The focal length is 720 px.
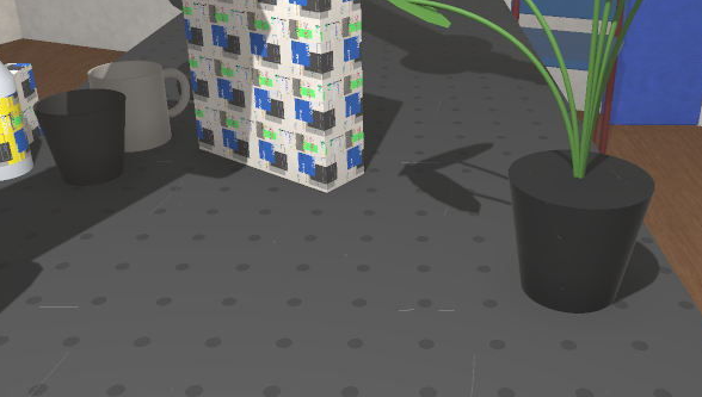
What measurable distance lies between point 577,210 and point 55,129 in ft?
1.64

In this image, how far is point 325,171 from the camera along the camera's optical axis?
2.322 feet

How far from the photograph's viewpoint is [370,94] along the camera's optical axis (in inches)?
39.22

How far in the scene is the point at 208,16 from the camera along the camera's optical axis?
739mm

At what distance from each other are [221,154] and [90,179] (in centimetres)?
13.6

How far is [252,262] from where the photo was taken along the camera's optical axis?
60.4 centimetres

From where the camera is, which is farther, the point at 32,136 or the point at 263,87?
the point at 32,136

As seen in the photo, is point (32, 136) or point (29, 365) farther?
point (32, 136)

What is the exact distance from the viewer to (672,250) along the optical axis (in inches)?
81.97

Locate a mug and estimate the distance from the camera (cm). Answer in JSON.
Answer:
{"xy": [142, 99], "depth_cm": 80.8}

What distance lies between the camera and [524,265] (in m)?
0.53

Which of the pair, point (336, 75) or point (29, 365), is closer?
point (29, 365)

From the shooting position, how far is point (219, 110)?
782 millimetres

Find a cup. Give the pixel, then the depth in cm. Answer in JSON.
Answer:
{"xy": [85, 136], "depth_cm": 71.8}

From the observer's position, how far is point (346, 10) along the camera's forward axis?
66.6 cm

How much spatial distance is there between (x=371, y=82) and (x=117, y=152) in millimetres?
414

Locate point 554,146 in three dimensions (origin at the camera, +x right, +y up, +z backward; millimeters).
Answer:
(233, 60, -814)

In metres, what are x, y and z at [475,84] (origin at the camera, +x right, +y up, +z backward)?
(0.180, 0.166, -1.032)

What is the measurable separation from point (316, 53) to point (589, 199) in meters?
0.29
